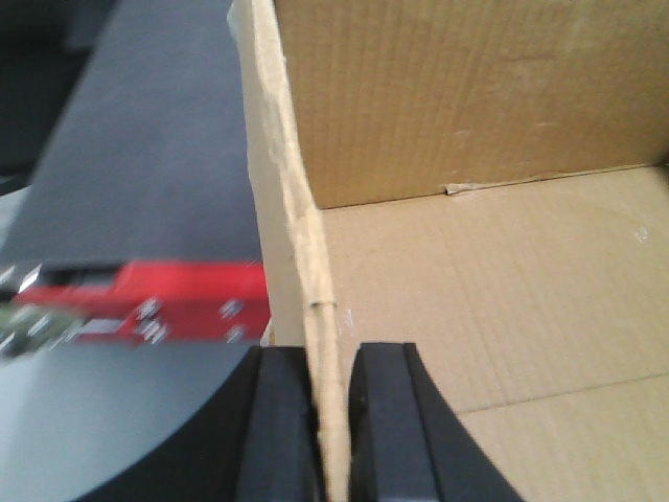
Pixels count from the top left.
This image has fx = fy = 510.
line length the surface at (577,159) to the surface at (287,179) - 31.0 cm
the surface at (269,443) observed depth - 7.7 cm
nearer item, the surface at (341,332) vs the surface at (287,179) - The surface at (287,179)
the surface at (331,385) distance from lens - 9.0 cm
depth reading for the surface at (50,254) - 55.5 cm
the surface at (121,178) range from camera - 62.2 cm
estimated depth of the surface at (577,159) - 36.3 cm
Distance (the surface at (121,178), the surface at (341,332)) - 42.2 cm
